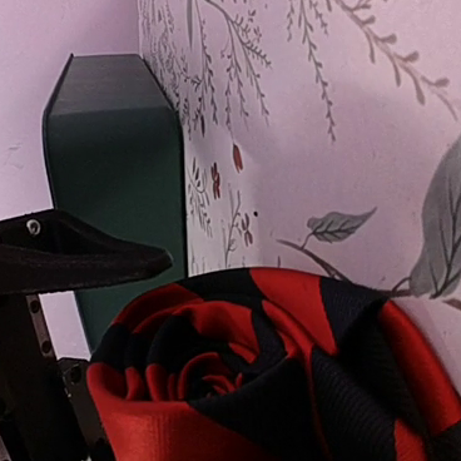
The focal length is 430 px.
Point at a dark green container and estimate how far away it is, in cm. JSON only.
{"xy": [112, 124], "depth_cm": 23.8}
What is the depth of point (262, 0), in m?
0.104
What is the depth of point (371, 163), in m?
0.072
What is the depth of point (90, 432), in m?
0.180
